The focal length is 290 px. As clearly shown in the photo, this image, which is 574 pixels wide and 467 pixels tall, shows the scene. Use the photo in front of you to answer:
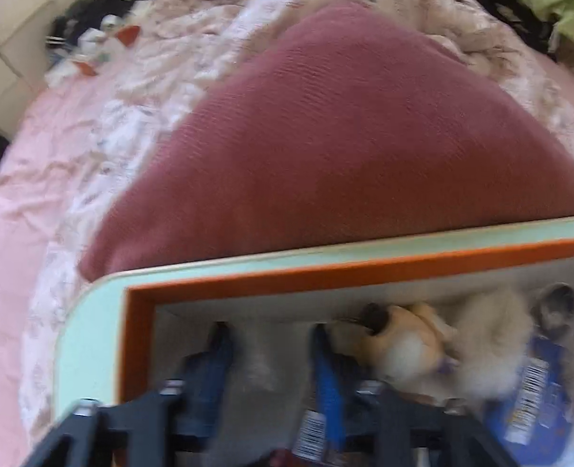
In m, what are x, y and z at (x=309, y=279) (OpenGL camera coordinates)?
(0.007, -0.014, -0.088)

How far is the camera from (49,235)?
1.307 ft

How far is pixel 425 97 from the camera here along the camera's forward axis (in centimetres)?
14.8

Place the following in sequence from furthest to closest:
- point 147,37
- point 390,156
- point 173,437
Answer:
point 147,37
point 390,156
point 173,437

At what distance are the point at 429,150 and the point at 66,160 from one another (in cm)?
63.5

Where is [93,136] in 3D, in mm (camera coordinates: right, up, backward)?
(-378, 205, -465)

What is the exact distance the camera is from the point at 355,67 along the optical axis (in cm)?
15.5

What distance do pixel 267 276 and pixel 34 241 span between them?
1.865 ft

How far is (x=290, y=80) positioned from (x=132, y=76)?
500mm

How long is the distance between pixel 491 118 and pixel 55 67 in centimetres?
122.7

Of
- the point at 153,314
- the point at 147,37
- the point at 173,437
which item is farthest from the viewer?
the point at 147,37

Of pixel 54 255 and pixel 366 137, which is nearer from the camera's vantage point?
pixel 366 137

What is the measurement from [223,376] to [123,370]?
3.5 cm

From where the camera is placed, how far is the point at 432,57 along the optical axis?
161mm

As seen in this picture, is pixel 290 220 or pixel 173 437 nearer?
pixel 173 437

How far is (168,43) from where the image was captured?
0.505 m

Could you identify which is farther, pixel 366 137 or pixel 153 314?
pixel 366 137

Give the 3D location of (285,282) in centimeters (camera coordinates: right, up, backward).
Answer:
(0.0, -1.5, -8.9)

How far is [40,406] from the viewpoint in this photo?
24.7 cm

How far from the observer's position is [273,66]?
0.171 meters

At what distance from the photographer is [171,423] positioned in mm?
60

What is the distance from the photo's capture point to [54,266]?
1.142 ft

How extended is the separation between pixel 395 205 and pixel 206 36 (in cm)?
54.7
